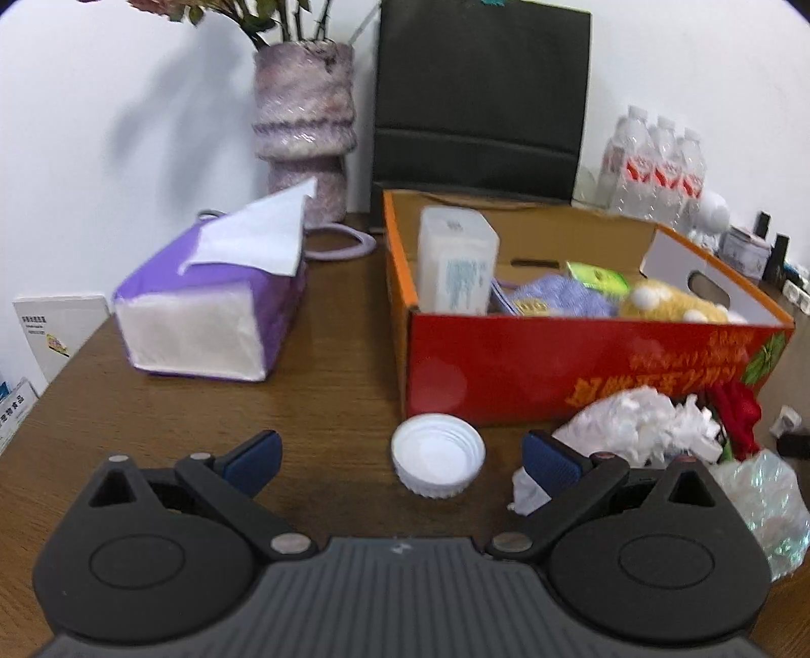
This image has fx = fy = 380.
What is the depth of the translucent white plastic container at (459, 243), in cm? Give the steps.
Real size ~ 4.3 cm
Opposite edges: (417, 257), (494, 264)
Apparent size = sqrt((494 - 417)**2 + (264 - 257)**2) = 77 px
Depth = focal length * real size / apparent size = 380 * 4.3 / 77 = 21.2 cm
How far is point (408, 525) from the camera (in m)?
0.145
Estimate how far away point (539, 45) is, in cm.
32.0
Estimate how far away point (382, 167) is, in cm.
40.1
